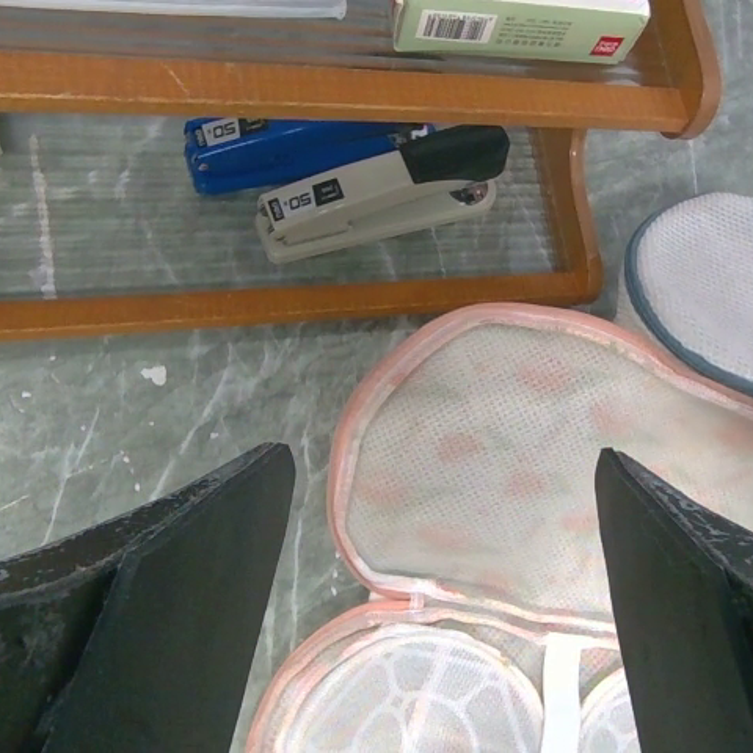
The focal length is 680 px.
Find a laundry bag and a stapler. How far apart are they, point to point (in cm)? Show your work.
Laundry bag: pixel (469, 665), depth ≈ 36.9 cm
Stapler: pixel (414, 189), depth ≈ 38.4 cm
Gap across the image ≈ 26.7 cm
Depth gap = 38.4 - 36.9 = 1.5 cm
Distance = sqrt(gap across the image^2 + depth gap^2) = sqrt(26.7^2 + 1.5^2) = 26.7 cm
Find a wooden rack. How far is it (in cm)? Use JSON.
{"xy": [336, 77], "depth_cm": 27.2}
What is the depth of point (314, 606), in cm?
37.1
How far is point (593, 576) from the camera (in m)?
0.404
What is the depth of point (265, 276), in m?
0.403
